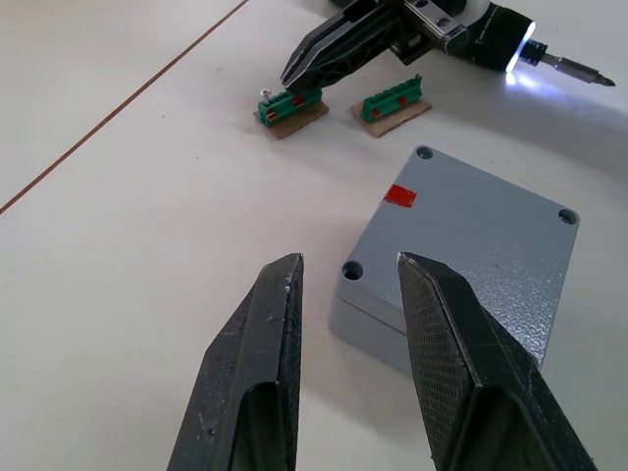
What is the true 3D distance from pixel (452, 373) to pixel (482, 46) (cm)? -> 27.7
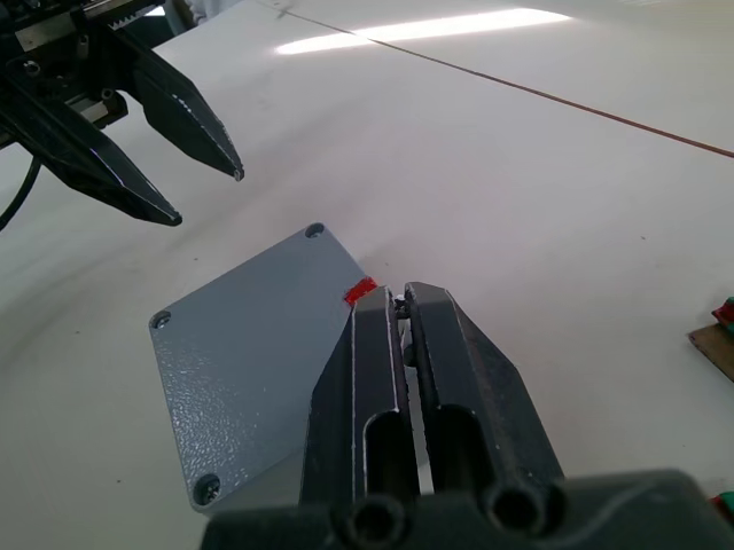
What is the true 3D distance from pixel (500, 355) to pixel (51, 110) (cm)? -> 16.3
